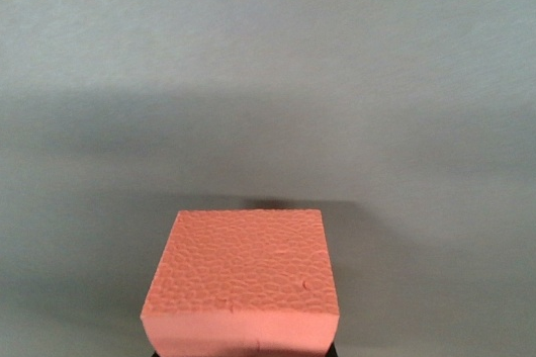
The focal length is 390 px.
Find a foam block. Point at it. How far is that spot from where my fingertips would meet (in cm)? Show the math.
Where the fingertips would meet: at (249, 340), depth: about 16.4 cm
Foam block: at (240, 313), depth: about 11.6 cm
Ahead = object depth - fingertip depth = 11.6 - 16.4 = -4.8 cm
Right of the fingertips: about 0.0 cm
Down from the fingertips: about -2.6 cm
Total distance = sqrt(ahead^2 + right^2 + down^2) = sqrt((-4.8)^2 + 0.0^2 + (-2.6)^2) = 5.5 cm
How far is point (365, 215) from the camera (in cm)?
20.5
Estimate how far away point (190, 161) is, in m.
0.215
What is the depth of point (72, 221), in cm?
24.0
